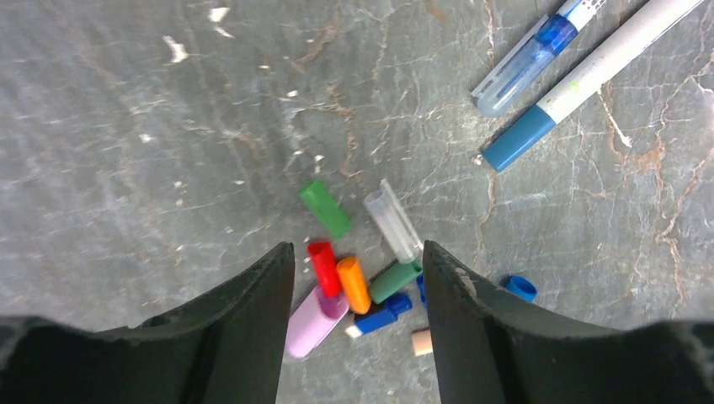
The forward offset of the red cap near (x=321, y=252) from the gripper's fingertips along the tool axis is 2.0 cm.
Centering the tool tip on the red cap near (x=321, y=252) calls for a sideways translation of 2.0 cm left.
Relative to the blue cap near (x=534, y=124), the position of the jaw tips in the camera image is lower.
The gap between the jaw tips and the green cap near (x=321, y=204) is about 3.7 cm.
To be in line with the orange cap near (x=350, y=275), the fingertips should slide 0.4 cm left.
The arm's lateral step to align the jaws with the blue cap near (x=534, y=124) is 7.4 cm right.
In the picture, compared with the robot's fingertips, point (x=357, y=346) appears lower.
